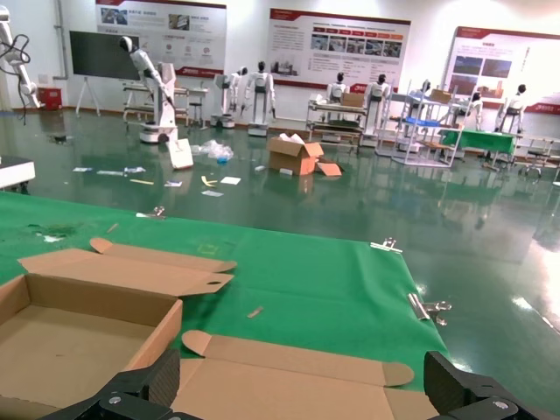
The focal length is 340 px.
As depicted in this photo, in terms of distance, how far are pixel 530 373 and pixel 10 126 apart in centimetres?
682.4

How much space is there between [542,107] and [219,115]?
18.988 ft

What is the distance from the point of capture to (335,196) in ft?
12.449

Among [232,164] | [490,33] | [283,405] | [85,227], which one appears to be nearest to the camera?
[283,405]

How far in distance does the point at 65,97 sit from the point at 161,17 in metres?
2.480

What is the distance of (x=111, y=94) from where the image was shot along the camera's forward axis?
6653 millimetres

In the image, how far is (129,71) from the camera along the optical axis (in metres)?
6.328

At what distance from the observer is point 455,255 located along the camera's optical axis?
265.1cm

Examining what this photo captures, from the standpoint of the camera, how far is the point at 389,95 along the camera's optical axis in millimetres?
5902

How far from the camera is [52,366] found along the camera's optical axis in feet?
1.313

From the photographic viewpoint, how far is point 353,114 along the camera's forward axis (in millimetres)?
6106

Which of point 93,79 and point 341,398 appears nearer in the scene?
point 341,398

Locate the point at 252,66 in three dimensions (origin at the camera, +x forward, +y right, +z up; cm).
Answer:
(638.1, -54.9, 271.6)

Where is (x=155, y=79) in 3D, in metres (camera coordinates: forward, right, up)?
(4.858, -1.804, 1.899)

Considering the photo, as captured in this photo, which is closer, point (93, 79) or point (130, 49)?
point (130, 49)

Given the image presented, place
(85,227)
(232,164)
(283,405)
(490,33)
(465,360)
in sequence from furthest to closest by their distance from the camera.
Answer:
(490,33) → (232,164) → (465,360) → (85,227) → (283,405)

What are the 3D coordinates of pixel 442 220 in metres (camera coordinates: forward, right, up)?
(3.408, 1.601, -0.077)

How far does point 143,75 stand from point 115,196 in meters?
2.514

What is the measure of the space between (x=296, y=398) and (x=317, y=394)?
0.088ft

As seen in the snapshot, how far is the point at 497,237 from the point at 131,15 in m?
6.726

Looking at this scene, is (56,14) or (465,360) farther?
(56,14)

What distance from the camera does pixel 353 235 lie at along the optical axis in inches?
112.17

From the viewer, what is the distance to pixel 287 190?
12.611ft
